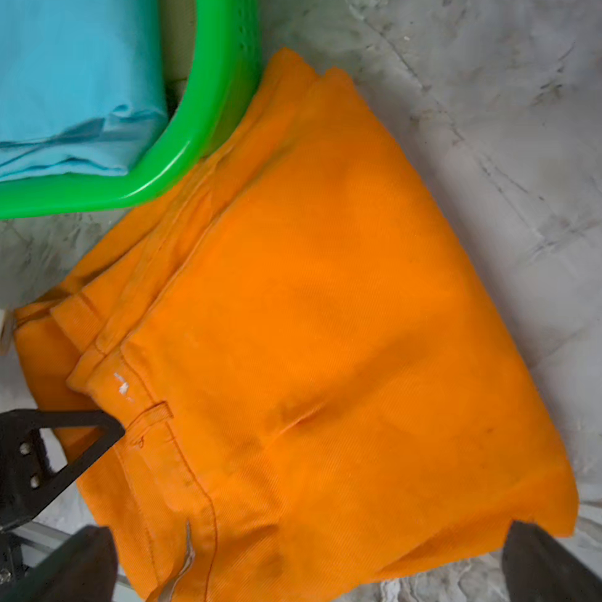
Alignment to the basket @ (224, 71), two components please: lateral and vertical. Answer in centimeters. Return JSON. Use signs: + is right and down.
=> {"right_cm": -3.4, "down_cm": -9.3}
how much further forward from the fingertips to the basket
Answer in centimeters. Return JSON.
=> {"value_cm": 11.0}
